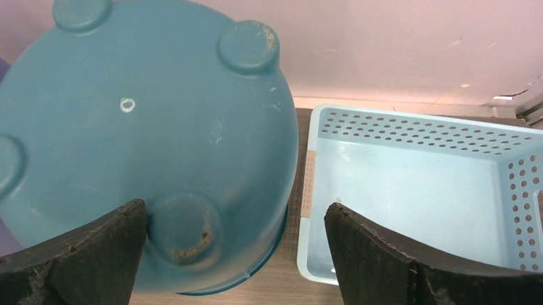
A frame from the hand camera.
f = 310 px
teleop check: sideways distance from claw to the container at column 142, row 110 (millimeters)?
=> I'd say 51 mm to the left.
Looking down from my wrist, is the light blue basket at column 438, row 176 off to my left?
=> No
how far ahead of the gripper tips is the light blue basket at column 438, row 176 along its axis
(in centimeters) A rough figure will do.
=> Around 19 cm forward.
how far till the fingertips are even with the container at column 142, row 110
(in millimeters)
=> Looks like 51 mm.
